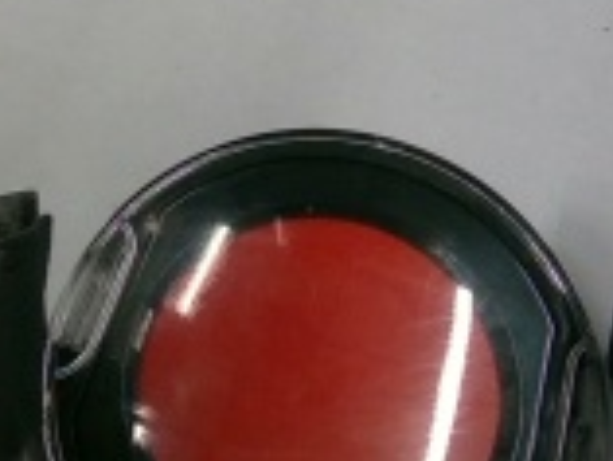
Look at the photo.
**Question:** Tell me the distance from the camera to the red disc at 318,392. Report lengths in cm. Return JSON.
**Answer:** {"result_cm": 8.3}

**Question:** Tell me the distance from the camera to the spot at pixel 52,142. Report lengths in cm. Return JSON.
**Answer:** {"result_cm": 11.2}

**Question:** Tell me the distance from the camera to the spot at pixel 212,314. Report lengths in cm. Return JSON.
**Answer:** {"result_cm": 8.6}

**Question:** Tell me the distance from the camera to the spot at pixel 439,419. Report lengths in cm. Return JSON.
**Answer:** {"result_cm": 8.3}

**Question:** Tell me the distance from the camera to the spot at pixel 111,318. Report lengths in cm. Return JSON.
**Answer:** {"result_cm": 8.5}

**Question:** Tell me the distance from the camera to the spot at pixel 384,37. Report lengths in cm. Return JSON.
**Answer:** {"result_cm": 12.3}

